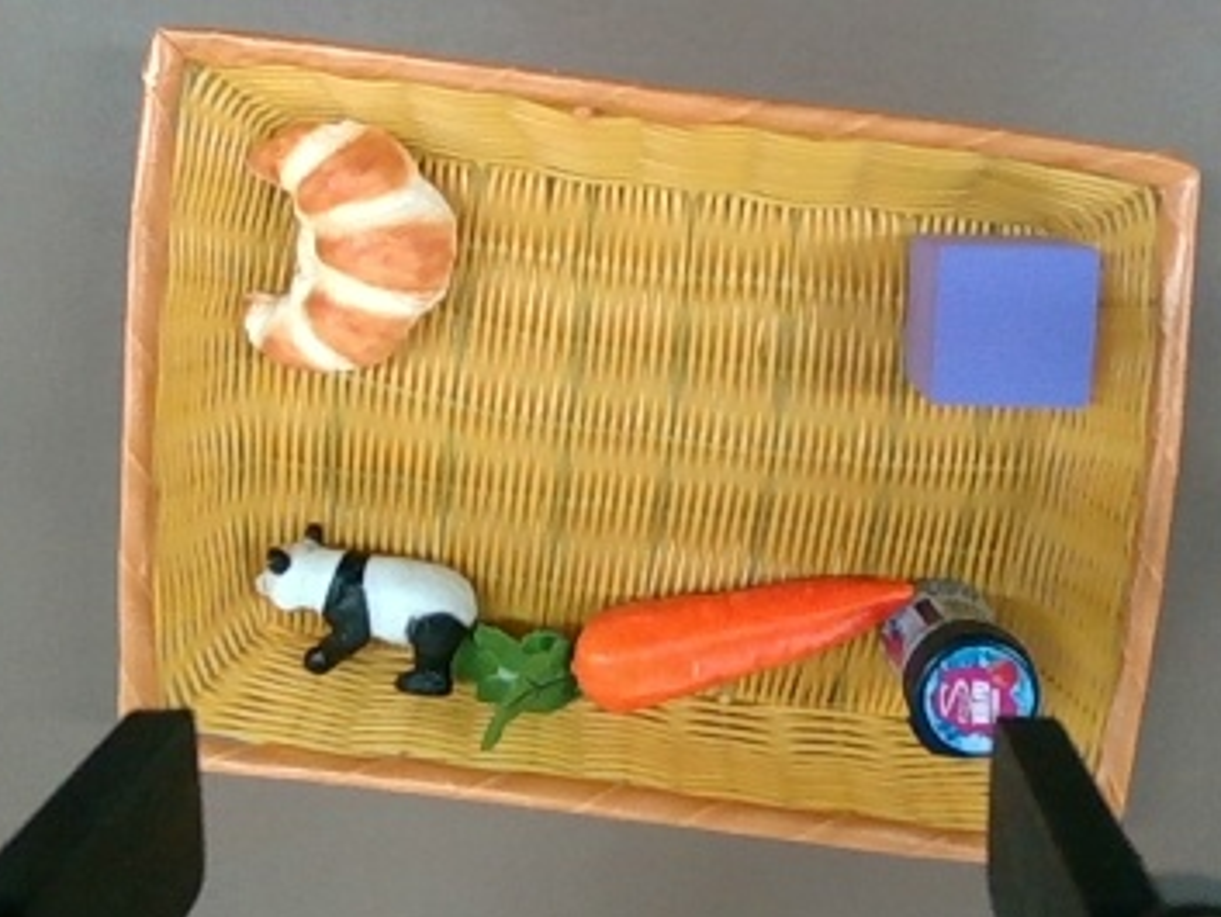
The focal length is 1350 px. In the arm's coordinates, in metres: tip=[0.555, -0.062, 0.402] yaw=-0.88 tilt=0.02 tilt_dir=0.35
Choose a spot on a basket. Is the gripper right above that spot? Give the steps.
Basket: at (648, 403)
Spot straight below the gripper: (649, 371)
Gap right in the image: about -0.001 m
Gap up in the image: about -0.014 m
Image right, in the arm's axes = (cos(yaw), sin(yaw)) = (cos(-0.88), sin(-0.88)) = (0.637, -0.771)
Image up, in the arm's axes = (-sin(yaw), cos(yaw)) = (0.771, 0.637)
Move = gap right * image right + gap up * image up = -0.001 * (0.637, -0.771) + (-0.014) * (0.771, 0.637) = (-0.011, -0.008) m
Target = tip + move = (0.555, -0.062) + (-0.011, -0.008) = (0.544, -0.070) m
Distance to move = sqrt((-0.011)^2 + (-0.008)^2) = 0.014 m
Lined up (within 0.02 m)? 0.014 < 0.02, so yes
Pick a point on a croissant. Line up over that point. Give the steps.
Croissant: at (378, 240)
Spot straight below the gripper: (649, 371)
Gap right in the image: about -0.101 m
Gap up in the image: about 0.059 m
Image right, in the arm's axes = (cos(yaw), sin(yaw)) = (cos(-0.88), sin(-0.88)) = (0.637, -0.771)
Image up, in the arm's axes = (-sin(yaw), cos(yaw)) = (0.771, 0.637)
Move = gap right * image right + gap up * image up = -0.101 * (0.637, -0.771) + 0.059 * (0.771, 0.637) = (-0.019, 0.115) m
Target = tip + move = (0.555, -0.062) + (-0.019, 0.115) = (0.536, 0.053) m
Distance to move = sqrt((-0.019)^2 + 0.115^2) = 0.117 m
Lined up already (within 0.02 m)? 0.117 >= 0.02, so no
